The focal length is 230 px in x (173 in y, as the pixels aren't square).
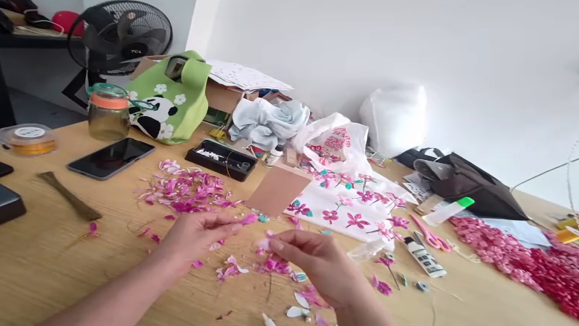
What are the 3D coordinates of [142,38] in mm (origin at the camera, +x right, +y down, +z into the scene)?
(-595, -671, 834)

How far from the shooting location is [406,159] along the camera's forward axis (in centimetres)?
116.4

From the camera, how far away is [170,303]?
292mm

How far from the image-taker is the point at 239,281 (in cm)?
35.3

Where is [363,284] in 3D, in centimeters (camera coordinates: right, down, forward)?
(7.2, 16.0, 25.6)

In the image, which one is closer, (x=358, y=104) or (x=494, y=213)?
(x=494, y=213)

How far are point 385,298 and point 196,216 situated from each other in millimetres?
380

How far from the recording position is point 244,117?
27.81 inches

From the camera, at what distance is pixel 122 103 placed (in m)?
0.44

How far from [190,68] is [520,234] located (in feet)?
4.08

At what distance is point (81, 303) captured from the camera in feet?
0.68

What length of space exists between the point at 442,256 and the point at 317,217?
0.34 metres

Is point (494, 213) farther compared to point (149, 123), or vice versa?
point (494, 213)

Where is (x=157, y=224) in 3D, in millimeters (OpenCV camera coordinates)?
(-218, 135, 367)

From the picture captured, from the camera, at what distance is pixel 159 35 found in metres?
0.85

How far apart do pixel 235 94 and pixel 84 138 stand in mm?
395

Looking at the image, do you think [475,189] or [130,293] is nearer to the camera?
[130,293]

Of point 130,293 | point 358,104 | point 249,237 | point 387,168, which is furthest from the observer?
point 358,104

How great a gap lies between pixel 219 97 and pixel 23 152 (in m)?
0.46

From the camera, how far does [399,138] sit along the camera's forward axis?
1138 millimetres

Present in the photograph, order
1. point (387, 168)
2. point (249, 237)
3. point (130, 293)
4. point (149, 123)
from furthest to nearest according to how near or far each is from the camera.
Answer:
point (387, 168), point (149, 123), point (249, 237), point (130, 293)

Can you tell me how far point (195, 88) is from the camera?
48.7 cm

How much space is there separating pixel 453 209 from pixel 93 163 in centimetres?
99.9
